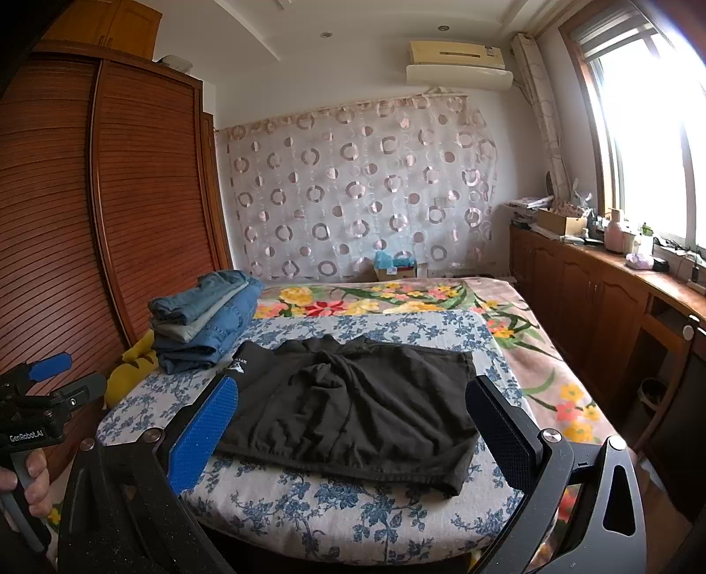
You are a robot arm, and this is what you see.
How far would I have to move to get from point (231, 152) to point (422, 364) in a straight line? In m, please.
Approximately 2.498 m.
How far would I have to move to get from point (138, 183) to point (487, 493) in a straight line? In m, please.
Approximately 1.352 m.
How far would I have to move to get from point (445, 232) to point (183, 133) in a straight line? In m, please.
Approximately 1.898 m.
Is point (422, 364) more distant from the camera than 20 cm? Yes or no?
Yes
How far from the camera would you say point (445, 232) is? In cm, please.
200.7 cm from the camera.
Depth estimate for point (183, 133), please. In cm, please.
Maybe 102.7 cm.
